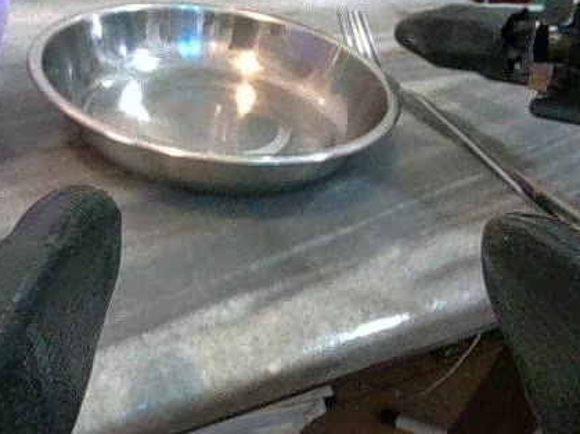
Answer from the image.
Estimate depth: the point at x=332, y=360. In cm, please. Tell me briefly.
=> I'd say 17.4 cm.
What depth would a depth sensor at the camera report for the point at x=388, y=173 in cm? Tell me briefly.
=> Looks like 25.3 cm.
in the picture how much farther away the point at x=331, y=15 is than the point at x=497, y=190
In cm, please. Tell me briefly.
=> Approximately 16.4 cm.
